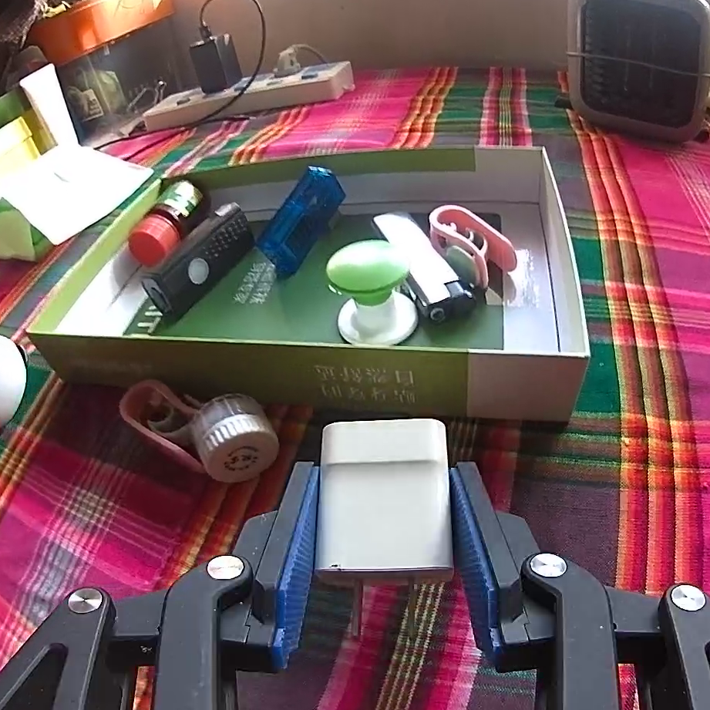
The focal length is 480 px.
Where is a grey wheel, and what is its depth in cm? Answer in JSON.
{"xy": [205, 433], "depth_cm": 14.8}
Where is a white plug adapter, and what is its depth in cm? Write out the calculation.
Pixel: (385, 502)
Endpoints: (320, 499), (449, 499)
Size in pixels = 449 − 320 = 129 px
Actual size ≈ 3.1 cm
Depth = focal length × actual size ÷ size in pixels = 480 × 3.1 ÷ 129 = 11.5 cm
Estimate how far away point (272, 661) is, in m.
0.066
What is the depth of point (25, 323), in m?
0.259
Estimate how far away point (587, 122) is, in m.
0.338
